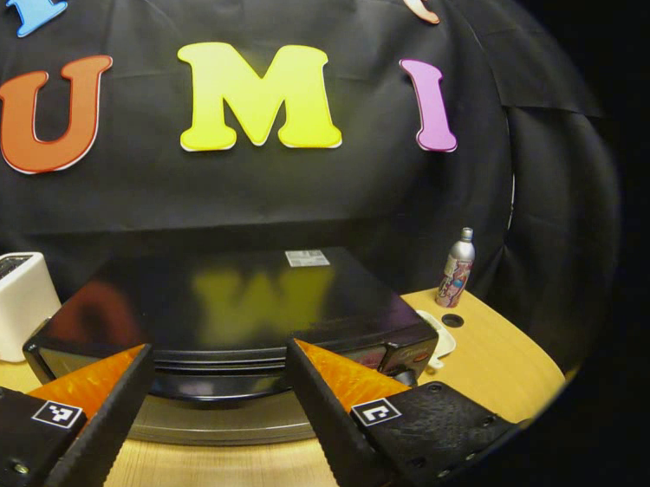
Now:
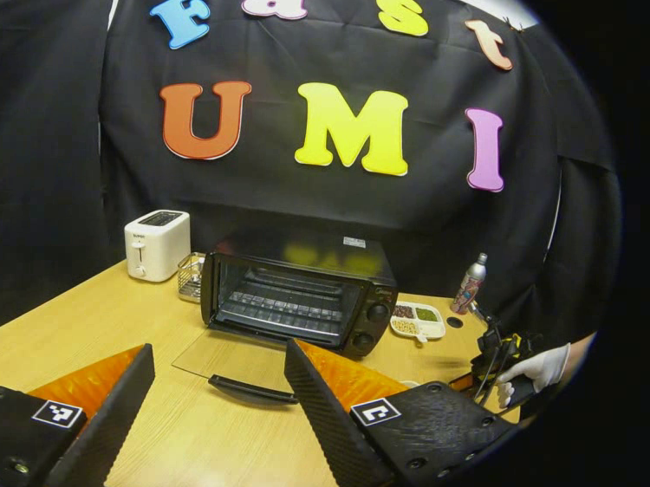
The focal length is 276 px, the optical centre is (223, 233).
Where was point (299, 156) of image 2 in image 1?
[187, 141]
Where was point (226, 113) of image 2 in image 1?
[79, 99]
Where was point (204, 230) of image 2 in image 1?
[75, 275]
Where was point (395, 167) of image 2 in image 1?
[325, 137]
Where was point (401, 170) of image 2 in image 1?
[334, 140]
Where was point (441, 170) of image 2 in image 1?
[383, 133]
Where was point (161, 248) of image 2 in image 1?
[2, 315]
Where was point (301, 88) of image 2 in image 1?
[181, 52]
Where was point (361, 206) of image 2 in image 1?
[289, 198]
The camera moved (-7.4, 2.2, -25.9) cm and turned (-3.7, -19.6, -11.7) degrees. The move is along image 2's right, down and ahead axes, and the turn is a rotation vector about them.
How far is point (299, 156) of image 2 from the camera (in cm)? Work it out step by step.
Same point in image 1: (187, 141)
Lens distortion: too large to triangulate
Depth by eye ≈ 73.6 cm
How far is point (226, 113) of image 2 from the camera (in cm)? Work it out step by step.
Same point in image 1: (79, 99)
Lens distortion: too large to triangulate
Depth by eye ≈ 76.0 cm
